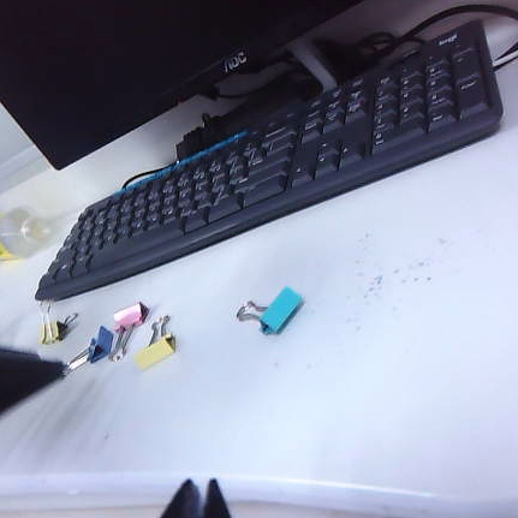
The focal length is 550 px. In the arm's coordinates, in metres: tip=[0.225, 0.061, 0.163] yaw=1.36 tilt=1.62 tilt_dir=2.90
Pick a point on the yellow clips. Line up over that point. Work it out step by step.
Yellow clips: pixel (53, 329)
Where the gripper would land: below the picture
Gap right in the picture ≈ -0.235 m
Gap up in the picture ≈ 0.318 m
Picture right, in the arm's axes = (cos(yaw), sin(yaw)) = (cos(1.36), sin(1.36)) = (0.209, 0.978)
Picture up, in the arm's axes = (-sin(yaw), cos(yaw)) = (-0.978, 0.209)
Move = gap right × picture right + gap up × picture up = -0.235 × (0.209, 0.978) + 0.318 × (-0.978, 0.209) = (-0.360, -0.163) m
New position = tip + move = (0.225, 0.061) + (-0.360, -0.163) = (-0.135, -0.102) m
Length of the move = √((-0.360)² + (-0.163)²) = 0.395 m
Lined up already (within 0.02 m)? 0.395 ≥ 0.02, so no
